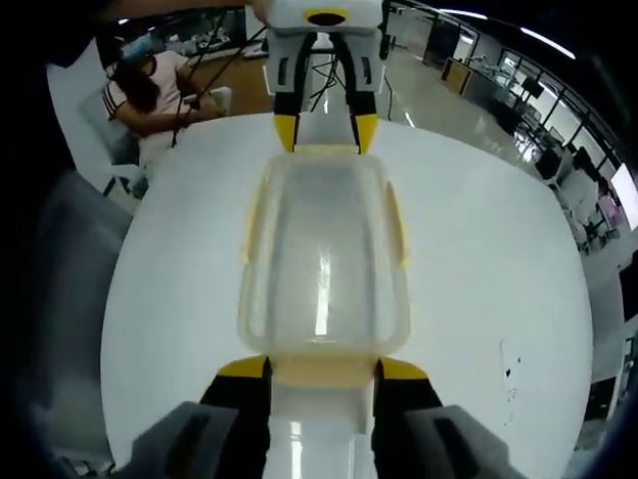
[INFO] estimated 3D distance, point (313, 380) to point (282, 392): 0.095 m
[INFO] point (429, 120) / point (274, 337) distance: 2.712 m
[INFO] point (267, 308) distance from point (491, 156): 0.647 m
[INFO] lens-to-point (351, 264) distance: 0.221 m
